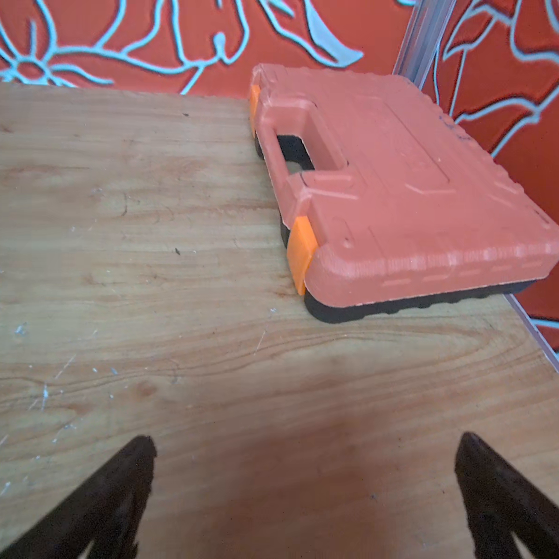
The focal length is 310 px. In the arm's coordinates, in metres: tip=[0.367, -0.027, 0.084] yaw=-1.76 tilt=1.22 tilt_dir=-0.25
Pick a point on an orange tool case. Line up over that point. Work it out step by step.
Orange tool case: pixel (399, 193)
Spot straight below the gripper: (283, 497)
Offset right in the image ≈ 0.067 m
Offset up in the image ≈ 0.160 m
Image right, in the arm's axes = (cos(yaw), sin(yaw)) = (cos(-1.76), sin(-1.76)) = (-0.188, -0.982)
Image up, in the arm's axes = (-sin(yaw), cos(yaw)) = (0.982, -0.188)
Move = offset right * image right + offset up * image up = 0.067 * (-0.188, -0.982) + 0.160 * (0.982, -0.188) = (0.145, -0.096) m
Target = tip + move = (0.367, -0.027) + (0.145, -0.096) = (0.512, -0.123) m
Length of the move = sqrt(0.145^2 + (-0.096)^2) = 0.174 m
Lined up already (within 0.02 m)? 0.174 >= 0.02, so no
